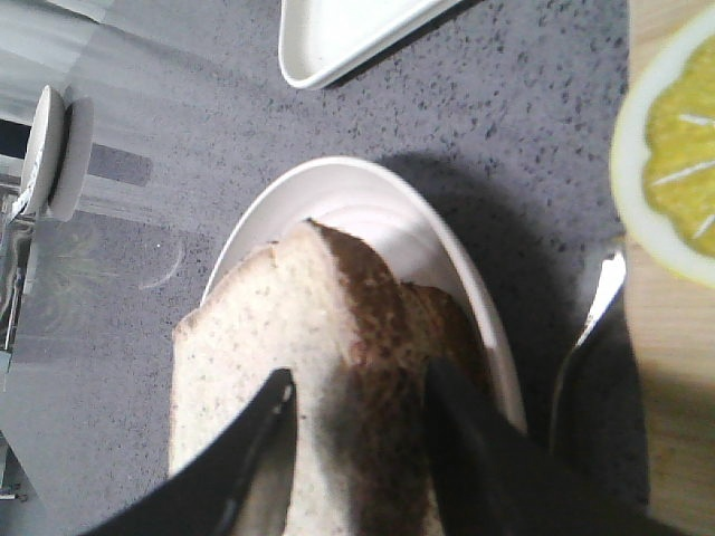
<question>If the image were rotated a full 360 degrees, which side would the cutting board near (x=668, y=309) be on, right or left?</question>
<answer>right</answer>
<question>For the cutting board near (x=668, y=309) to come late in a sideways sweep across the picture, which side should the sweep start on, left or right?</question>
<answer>left</answer>
